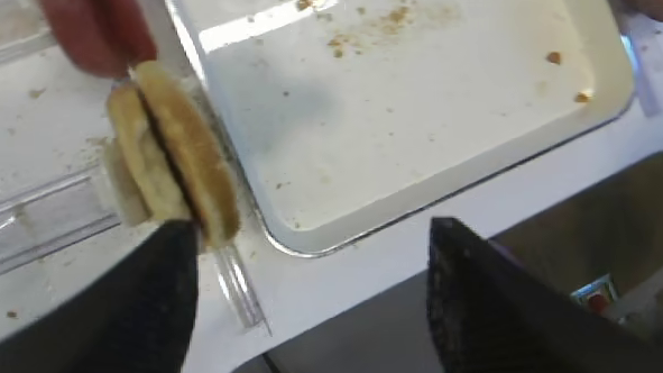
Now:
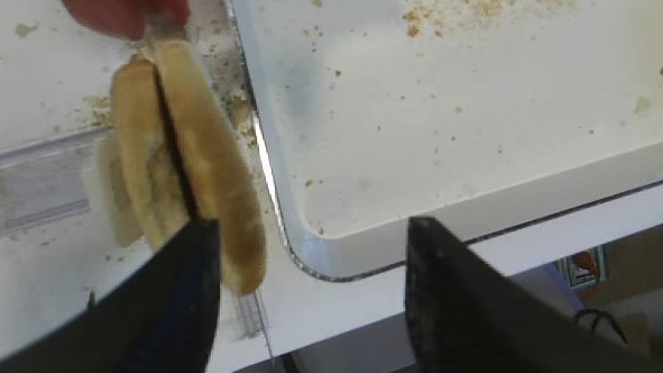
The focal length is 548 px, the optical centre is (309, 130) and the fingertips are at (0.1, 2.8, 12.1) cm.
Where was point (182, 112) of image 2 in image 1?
[155, 95]
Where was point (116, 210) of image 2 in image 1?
[122, 198]
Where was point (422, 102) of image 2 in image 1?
[358, 108]
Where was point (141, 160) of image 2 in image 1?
[134, 140]
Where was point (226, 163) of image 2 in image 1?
[196, 122]
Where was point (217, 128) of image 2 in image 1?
[185, 101]
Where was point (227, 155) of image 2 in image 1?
[194, 118]
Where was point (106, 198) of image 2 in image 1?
[113, 187]
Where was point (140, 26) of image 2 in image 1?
[124, 67]
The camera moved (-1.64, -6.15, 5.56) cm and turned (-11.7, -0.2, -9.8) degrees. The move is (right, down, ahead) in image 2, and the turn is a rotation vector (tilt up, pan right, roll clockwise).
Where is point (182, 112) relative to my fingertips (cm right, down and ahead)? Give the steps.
Same point in image 1: (155, 95)
Lens distortion: small
Corrected for the turn = (155, 95) rotated by (11.7, 0.2, 9.8) degrees = (169, -47)
Shift in y = -47 - 112 = -159 px
Pixels from centre = -47 - 130 = -177 px
Depth = (focal length × move down - pixels from centre × move ahead) / shift = (548 × (-6.15) - (-177) × 5.56) / (-159) = (-3370.2 - (-984.12)) / (-159) = -2386.08 / (-159) = 15.0 cm
Right of the camera = (x - centre x) × depth / focal length = (182 - 309) × 15.0 / 548 = -3.5 cm
Down from the camera = (y - centre y) × depth / focal length = (112 - 130) × 15.0 / 548 = -0.5 cm
Offset = (right, down, depth) - fingertips = (-3.5, -0.5, 15.0) - (0.1, 2.8, 12.1) = (-3.6, -3.3, 2.9) cm
Would the fingertips close on that exact spot? no
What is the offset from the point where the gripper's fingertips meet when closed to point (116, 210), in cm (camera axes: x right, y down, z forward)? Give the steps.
Same point in image 1: (122, 198)
Lens distortion: small
Corrected for the turn = (122, 198) rotated by (11.7, 0.2, 9.8) degrees = (125, 53)
Shift in y = 53 - 210 = -157 px
Pixels from centre = 53 - 130 = -77 px
Depth = (focal length × move down - pixels from centre × move ahead) / shift = (548 × (-6.15) - (-77) × 5.56) / (-157) = (-3370.2 - (-428.12)) / (-157) = -2942.08 / (-157) = 18.7 cm
Right of the camera = (x - centre x) × depth / focal length = (116 - 309) × 18.7 / 548 = -6.6 cm
Down from the camera = (y - centre y) × depth / focal length = (210 - 130) × 18.7 / 548 = 2.7 cm
Offset = (right, down, depth) - fingertips = (-6.6, 2.7, 18.7) - (0.1, 2.8, 12.1) = (-6.7, -0.1, 6.6) cm
Would the fingertips close on that exact spot? no
